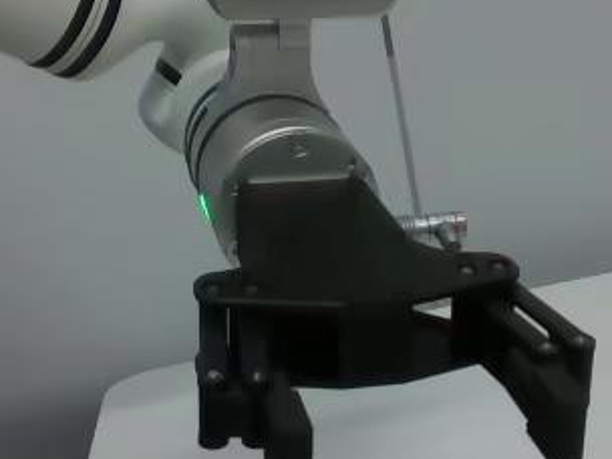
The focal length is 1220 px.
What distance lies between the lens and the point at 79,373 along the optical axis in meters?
0.92

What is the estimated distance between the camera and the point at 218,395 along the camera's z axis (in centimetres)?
36.8

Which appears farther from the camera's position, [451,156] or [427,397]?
[451,156]

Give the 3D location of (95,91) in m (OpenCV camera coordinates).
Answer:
(-0.150, -0.098, 0.870)

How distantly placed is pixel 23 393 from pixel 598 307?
0.42 m

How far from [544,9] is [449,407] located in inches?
12.73

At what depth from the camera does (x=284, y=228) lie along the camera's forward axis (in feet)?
1.33

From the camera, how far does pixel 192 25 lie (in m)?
0.56

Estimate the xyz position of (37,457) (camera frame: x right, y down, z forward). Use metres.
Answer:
(-0.201, 0.171, 0.931)

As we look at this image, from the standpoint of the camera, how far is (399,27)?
881 millimetres

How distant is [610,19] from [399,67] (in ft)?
0.54

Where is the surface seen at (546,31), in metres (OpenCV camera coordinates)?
(0.179, -0.148, 0.899)

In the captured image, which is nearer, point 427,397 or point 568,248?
point 427,397

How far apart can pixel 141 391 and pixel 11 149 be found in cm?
19.5

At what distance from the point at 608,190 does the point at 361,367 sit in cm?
61.0

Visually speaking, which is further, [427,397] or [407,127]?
[407,127]

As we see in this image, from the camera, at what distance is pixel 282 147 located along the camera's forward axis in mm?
445

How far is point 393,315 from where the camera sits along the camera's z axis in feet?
1.21

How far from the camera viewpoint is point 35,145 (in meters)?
0.87

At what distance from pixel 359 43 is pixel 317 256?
517 mm

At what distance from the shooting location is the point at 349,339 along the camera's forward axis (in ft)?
1.20
